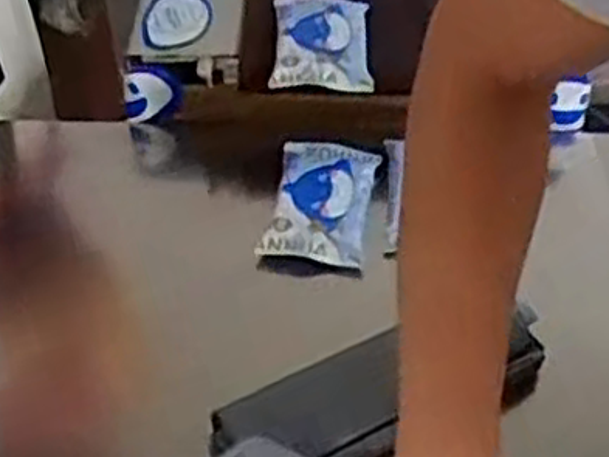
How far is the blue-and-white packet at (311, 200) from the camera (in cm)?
85.9
